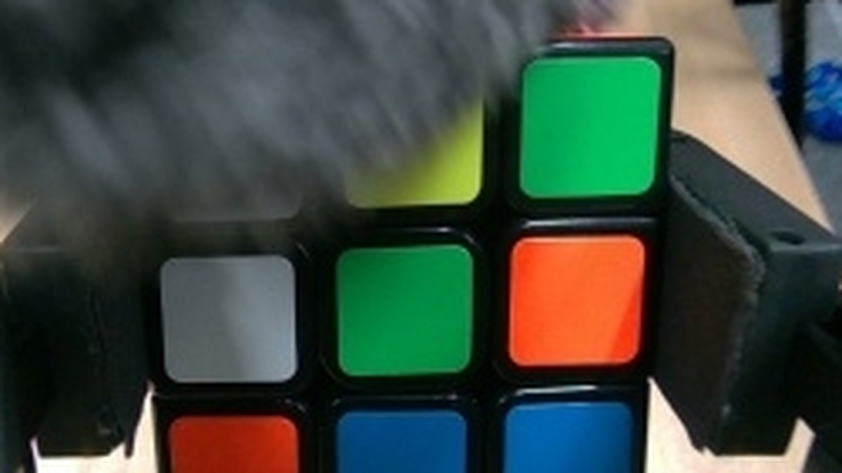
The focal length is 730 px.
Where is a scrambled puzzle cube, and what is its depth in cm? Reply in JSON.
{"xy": [404, 340], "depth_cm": 8.7}
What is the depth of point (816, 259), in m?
0.072
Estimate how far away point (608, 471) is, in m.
0.089
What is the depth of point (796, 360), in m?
0.074
